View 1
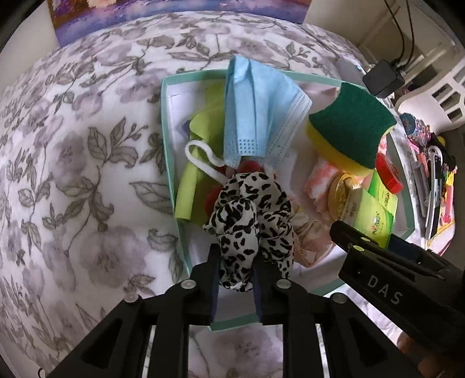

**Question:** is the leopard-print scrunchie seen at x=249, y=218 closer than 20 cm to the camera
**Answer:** Yes

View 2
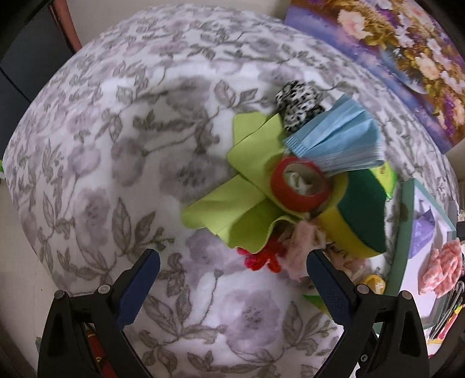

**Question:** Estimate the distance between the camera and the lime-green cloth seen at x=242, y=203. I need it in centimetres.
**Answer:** 15.7 cm

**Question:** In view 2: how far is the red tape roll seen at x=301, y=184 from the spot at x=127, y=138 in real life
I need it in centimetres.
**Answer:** 20.1 cm

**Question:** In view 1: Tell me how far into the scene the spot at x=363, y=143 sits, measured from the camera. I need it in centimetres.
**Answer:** 13.2 cm

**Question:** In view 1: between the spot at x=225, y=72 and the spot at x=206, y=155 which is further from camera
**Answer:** The spot at x=225, y=72

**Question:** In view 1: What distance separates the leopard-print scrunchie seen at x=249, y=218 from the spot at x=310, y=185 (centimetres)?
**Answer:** 9.0 cm

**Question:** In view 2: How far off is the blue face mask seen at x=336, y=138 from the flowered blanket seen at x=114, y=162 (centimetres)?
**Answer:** 23.3 cm

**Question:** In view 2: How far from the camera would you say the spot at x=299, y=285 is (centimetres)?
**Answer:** 15.3 cm

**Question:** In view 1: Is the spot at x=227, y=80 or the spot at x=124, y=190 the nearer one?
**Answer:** The spot at x=227, y=80

